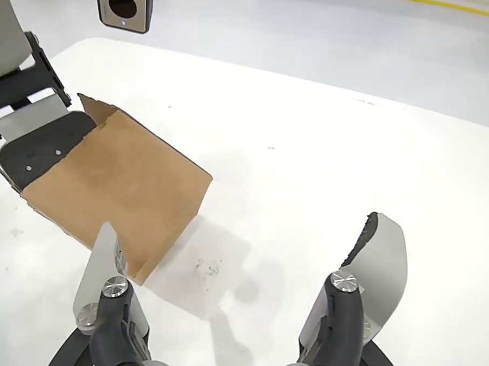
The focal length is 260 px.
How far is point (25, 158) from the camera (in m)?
0.150
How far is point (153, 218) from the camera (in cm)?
17.2
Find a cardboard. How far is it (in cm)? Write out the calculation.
Pixel: (123, 175)
Edge pixels: (76, 239), (153, 133)
Size in pixels = sqrt((153 - 76)**2 + (239 - 133)**2) = 131 px
Actual size ~ 8.2 cm
Depth = focal length * actual size / size in pixels = 260 * 8.2 / 131 = 16.3 cm
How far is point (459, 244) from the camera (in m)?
0.231
